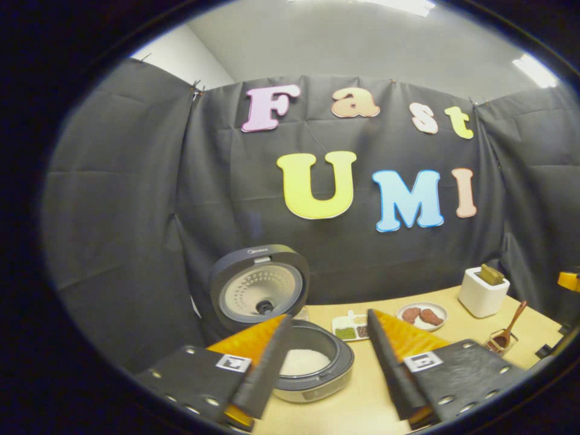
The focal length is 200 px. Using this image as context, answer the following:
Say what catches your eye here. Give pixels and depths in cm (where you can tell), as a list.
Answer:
- spoon (511,325)
- rice cooker (312,365): 38.3 cm

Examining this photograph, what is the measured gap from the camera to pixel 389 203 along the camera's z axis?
806 mm

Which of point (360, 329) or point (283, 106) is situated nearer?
point (360, 329)

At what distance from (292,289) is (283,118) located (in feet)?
2.872

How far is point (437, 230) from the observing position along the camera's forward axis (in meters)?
0.766

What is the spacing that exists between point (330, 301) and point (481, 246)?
0.996 m

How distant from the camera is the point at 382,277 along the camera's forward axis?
818 mm

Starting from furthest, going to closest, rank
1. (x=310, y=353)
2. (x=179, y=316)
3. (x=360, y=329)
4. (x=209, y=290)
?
(x=179, y=316), (x=360, y=329), (x=310, y=353), (x=209, y=290)

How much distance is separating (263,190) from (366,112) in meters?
0.690

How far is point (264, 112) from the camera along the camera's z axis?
0.878m

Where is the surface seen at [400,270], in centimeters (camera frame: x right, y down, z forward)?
(53.4, 29.9, 80.3)

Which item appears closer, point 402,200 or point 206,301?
point 402,200

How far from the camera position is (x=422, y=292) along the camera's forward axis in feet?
2.571

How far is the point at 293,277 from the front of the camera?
1.518 ft

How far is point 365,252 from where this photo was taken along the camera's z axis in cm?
82.8

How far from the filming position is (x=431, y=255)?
774 millimetres

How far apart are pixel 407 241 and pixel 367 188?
0.358 metres

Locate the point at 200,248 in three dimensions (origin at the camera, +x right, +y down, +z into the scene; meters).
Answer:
(-0.461, 0.166, 0.899)
